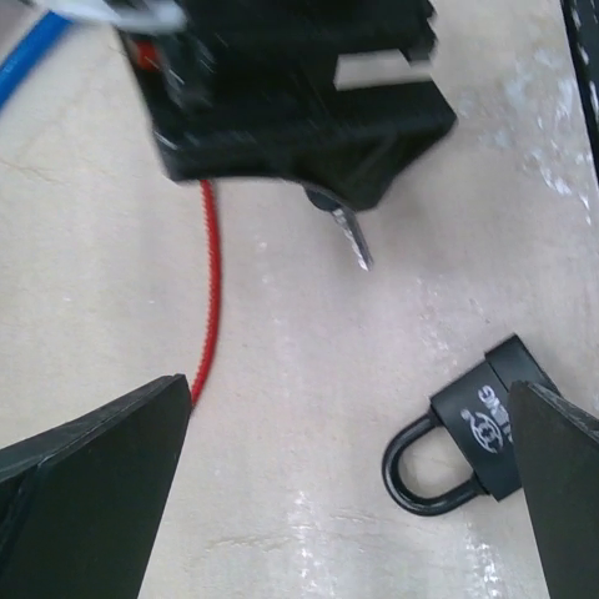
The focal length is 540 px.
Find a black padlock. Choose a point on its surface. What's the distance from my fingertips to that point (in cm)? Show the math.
Where the fingertips would meet: at (346, 392), depth ~ 14.8 cm
Black padlock: at (467, 406), depth ~ 22.6 cm
Forward = object depth - fingertip depth = 22.6 - 14.8 = 7.8 cm
Right of the fingertips ~ 4.7 cm
Down from the fingertips ~ 1.9 cm
Distance = sqrt(forward**2 + right**2 + down**2) = sqrt(7.8**2 + 4.7**2 + 1.9**2) = 9.3 cm
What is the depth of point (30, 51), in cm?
33.0
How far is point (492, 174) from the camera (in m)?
0.260
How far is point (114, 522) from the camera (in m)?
0.106
